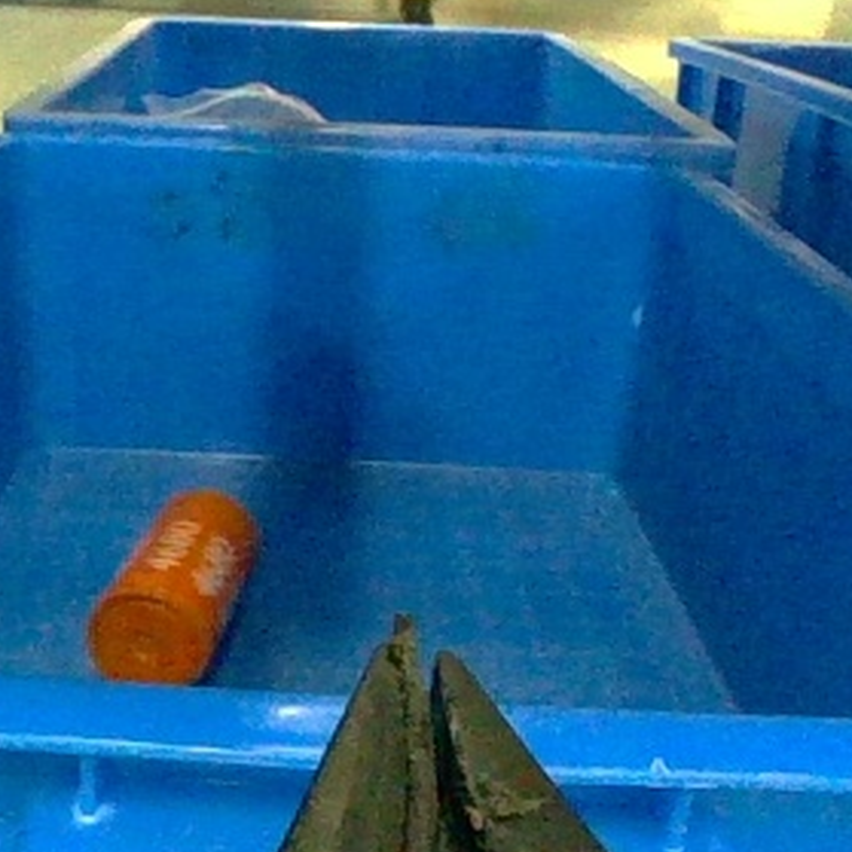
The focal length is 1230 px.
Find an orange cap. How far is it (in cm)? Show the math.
Location: (178, 587)
Edges: (120, 566), (233, 613)
Span in the image = √((233 − 120)² + (613 − 566)²) = 122 px
True span ≈ 4.5 cm
Distance from the camera = focal length × true span ÷ span in the image = 1230 × 4.5 ÷ 122 = 45.4 cm
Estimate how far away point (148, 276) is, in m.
0.57
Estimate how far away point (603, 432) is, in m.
0.59
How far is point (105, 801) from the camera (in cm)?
17.2
